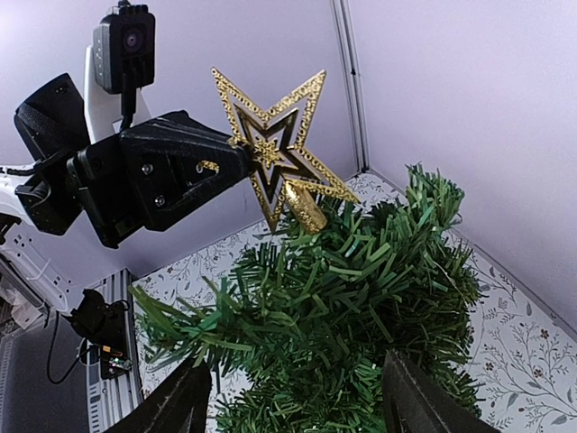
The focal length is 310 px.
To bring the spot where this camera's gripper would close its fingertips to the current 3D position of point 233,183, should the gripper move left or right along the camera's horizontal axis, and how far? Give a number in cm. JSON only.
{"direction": "left", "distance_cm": 3.1}

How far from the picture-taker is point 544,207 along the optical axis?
1.232 feet

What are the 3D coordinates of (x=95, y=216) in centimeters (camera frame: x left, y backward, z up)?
(12.3, -16.7, -0.1)

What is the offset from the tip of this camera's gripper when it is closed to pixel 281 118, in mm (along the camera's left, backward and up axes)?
(5, -40, 95)

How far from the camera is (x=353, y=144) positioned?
2.763 feet

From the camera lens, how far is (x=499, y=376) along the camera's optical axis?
355mm

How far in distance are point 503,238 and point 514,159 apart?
167 millimetres

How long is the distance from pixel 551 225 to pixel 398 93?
411 mm

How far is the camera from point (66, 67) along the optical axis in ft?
1.462

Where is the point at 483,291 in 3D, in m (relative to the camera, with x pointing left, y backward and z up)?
(-0.355, -0.476, -0.141)

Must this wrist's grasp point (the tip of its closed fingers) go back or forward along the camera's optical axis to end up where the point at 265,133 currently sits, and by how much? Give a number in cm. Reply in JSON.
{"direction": "forward", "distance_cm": 4.6}

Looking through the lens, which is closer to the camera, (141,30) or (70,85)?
(141,30)

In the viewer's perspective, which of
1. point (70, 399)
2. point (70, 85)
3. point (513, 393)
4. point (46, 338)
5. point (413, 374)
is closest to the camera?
point (413, 374)

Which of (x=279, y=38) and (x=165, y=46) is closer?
(x=165, y=46)

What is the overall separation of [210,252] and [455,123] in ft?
1.991

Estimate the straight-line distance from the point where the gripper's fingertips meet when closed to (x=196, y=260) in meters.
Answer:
0.664

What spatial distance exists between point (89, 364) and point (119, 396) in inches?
5.03

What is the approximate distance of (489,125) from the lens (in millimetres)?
424

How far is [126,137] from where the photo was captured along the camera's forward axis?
15.8cm

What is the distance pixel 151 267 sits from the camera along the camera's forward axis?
2.535 feet

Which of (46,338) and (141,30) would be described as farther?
(46,338)

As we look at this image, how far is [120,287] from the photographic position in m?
0.695

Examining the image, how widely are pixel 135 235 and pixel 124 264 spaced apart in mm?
99

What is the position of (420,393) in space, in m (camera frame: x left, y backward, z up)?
(-0.034, -0.065, -0.046)

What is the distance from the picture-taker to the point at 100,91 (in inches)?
6.25

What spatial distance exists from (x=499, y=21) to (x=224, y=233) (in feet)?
2.519

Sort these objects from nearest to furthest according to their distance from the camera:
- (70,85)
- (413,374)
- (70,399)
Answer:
(413,374)
(70,85)
(70,399)
